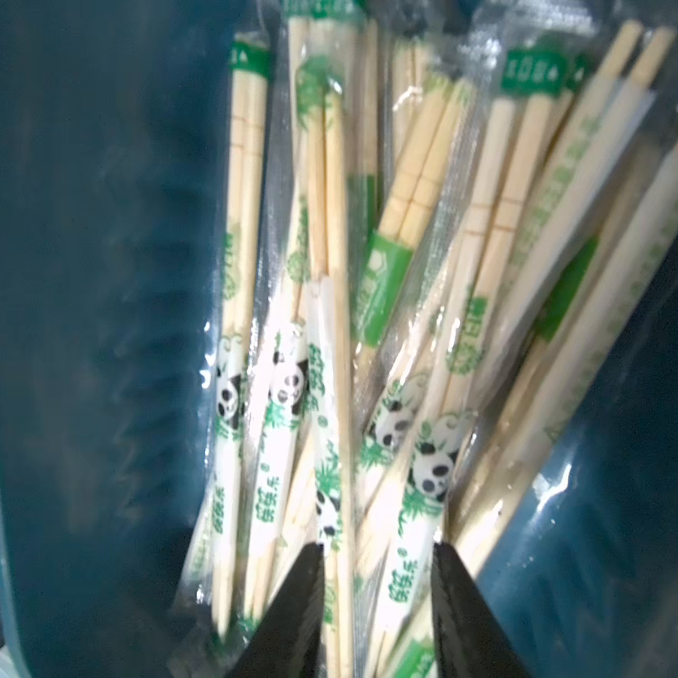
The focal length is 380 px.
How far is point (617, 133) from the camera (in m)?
0.076
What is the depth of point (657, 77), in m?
0.076
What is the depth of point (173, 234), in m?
0.110
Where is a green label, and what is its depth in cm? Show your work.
Location: (389, 257)
Edges: (361, 341), (393, 242)
Span in pixels = √((393 - 361)² + (341 - 242)²) = 104 px
True span ≈ 2.5 cm
Depth = focal length · true span / span in pixels = 380 · 2.5 / 104 = 9.1 cm
